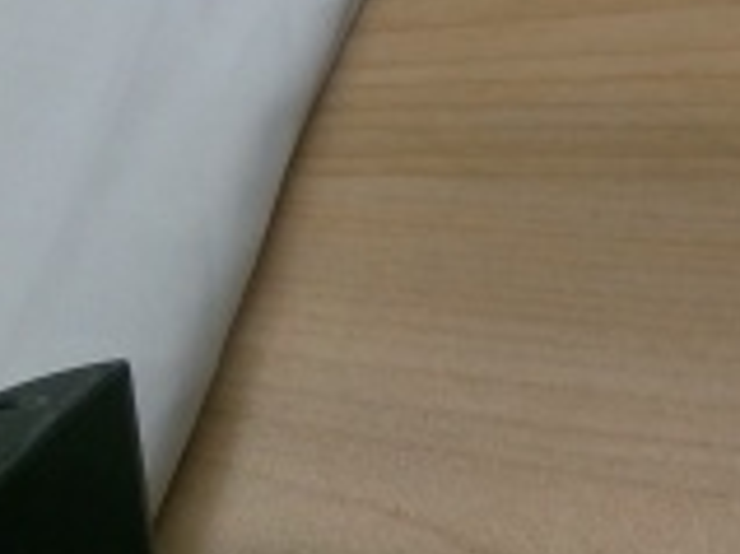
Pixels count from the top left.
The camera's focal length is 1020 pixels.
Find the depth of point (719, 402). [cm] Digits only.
10.3

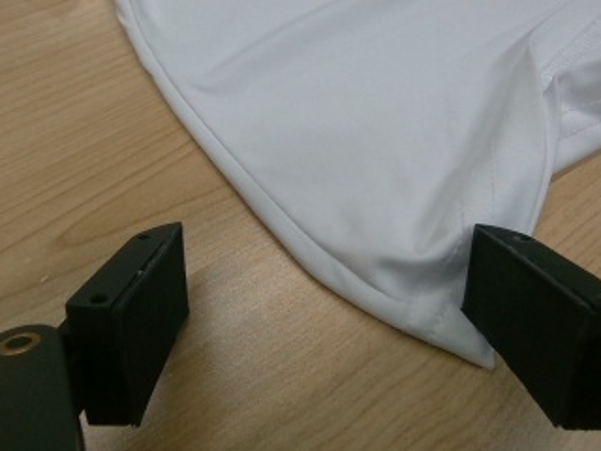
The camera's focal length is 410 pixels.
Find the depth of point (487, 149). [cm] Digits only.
13.5

